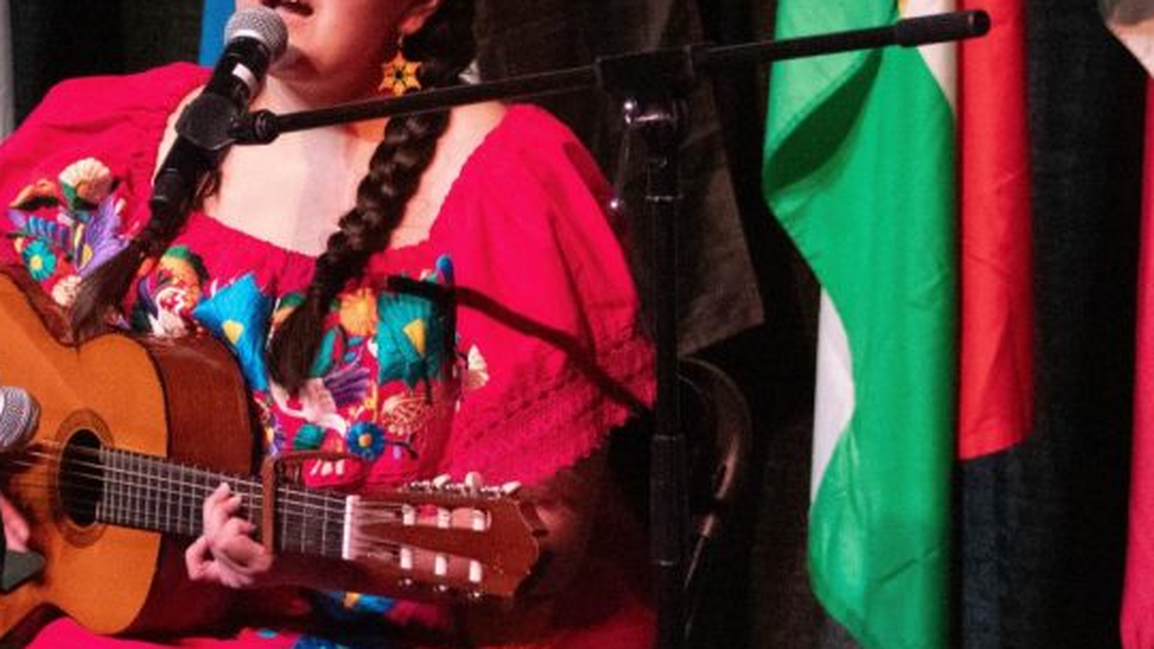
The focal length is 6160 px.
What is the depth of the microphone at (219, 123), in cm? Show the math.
Edge pixels: (274, 5), (157, 216)
Real size across the line of sight ≈ 19.3 cm
Apparent size = √((274 - 157)² + (216 - 5)²) = 241 px
Distance from the camera = focal length × real size / apparent size = 6160 × 19.3 / 241 = 493.3 cm
